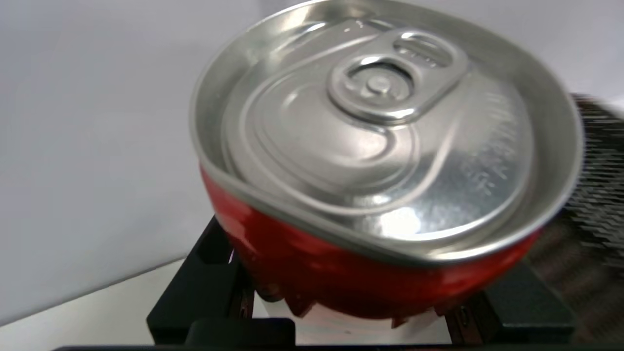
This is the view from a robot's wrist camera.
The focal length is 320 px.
In camera coordinates, pixel (56, 263) has a depth of 264 mm.
Between pixel (49, 71) and pixel (140, 333), the one lying at greater depth is pixel (140, 333).
Of pixel (109, 71) and pixel (195, 200), the one in front from the camera's view is pixel (109, 71).
In this image, the depth of pixel (149, 192) is roughly 255 mm.
